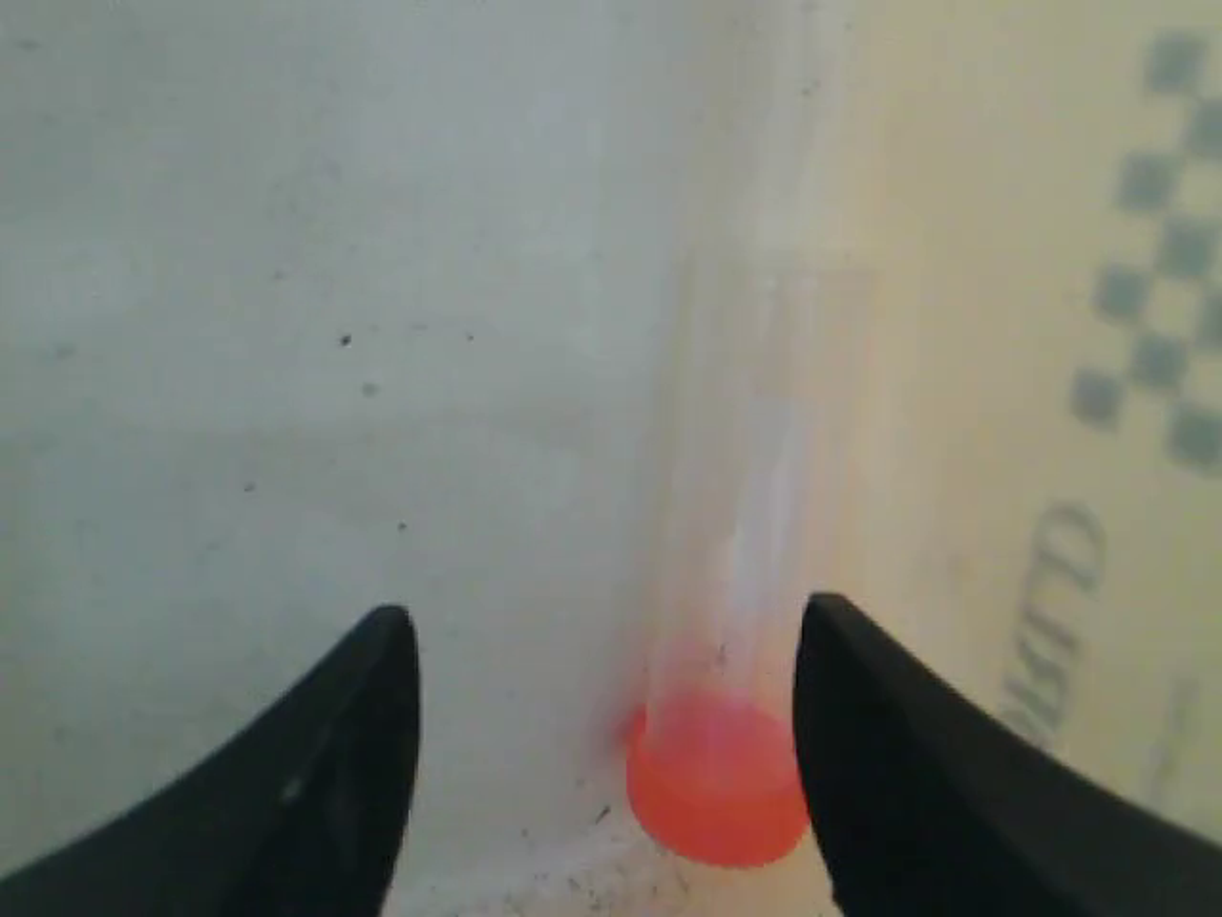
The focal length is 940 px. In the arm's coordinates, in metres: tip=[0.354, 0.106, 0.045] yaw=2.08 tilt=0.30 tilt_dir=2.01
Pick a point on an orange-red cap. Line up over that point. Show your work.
Orange-red cap: at (715, 774)
Going straight down, the gripper lands at: (525, 513)
Offset right in the image: about 0.029 m
Offset up in the image: about -0.046 m
Image right, in the arm's axes = (cos(yaw), sin(yaw)) = (cos(2.08), sin(2.08)) = (-0.487, 0.873)
Image up, in the arm's axes = (-sin(yaw), cos(yaw)) = (-0.873, -0.487)
Move = offset right * image right + offset up * image up = 0.029 * (-0.487, 0.873) + (-0.046) * (-0.873, -0.487) = (0.026, 0.048) m
New position = tip + move = (0.354, 0.106) + (0.026, 0.048) = (0.380, 0.154) m
Length of the move = sqrt(0.026^2 + 0.048^2) = 0.055 m
Lined up before the move (within 0.02 m)? 0.055 >= 0.02, so no
